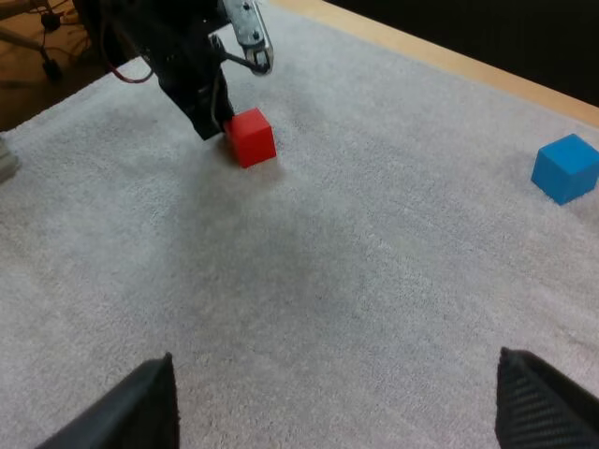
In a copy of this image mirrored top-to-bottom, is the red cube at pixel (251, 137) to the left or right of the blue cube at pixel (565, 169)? left
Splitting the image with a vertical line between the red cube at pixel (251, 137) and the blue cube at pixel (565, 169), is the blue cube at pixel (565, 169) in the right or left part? right
